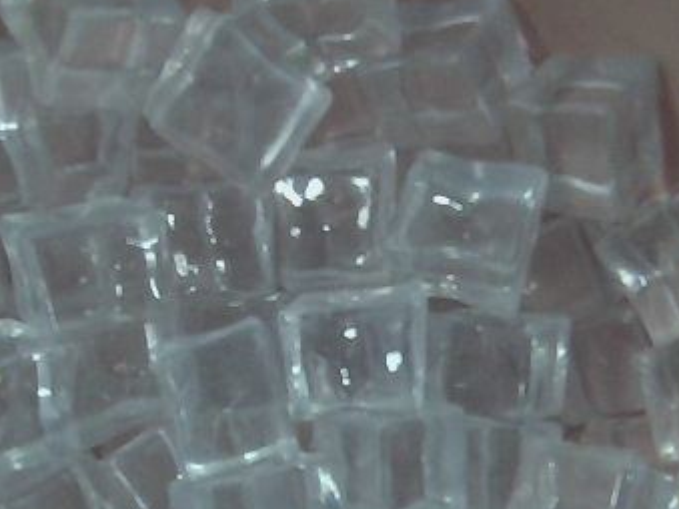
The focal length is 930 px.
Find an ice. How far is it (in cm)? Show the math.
Position in the image: (467, 217)
Edges: (395, 214), (532, 244)
Apparent span = sqrt((532 - 395)**2 + (244 - 214)**2) = 140 px
Actual span ~ 2.8 cm
Distance = focal length * actual span / apparent span = 930 * 2.8 / 140 = 18.6 cm
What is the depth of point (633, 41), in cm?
18.6
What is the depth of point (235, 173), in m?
0.182
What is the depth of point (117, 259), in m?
0.179
